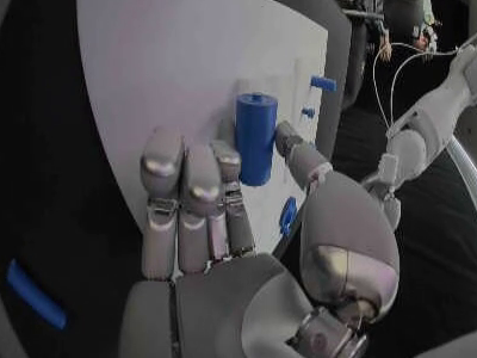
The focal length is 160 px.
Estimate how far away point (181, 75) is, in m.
0.094
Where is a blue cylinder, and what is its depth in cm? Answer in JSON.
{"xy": [255, 113], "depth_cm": 12.6}
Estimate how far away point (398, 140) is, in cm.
26.5
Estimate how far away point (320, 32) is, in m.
0.251
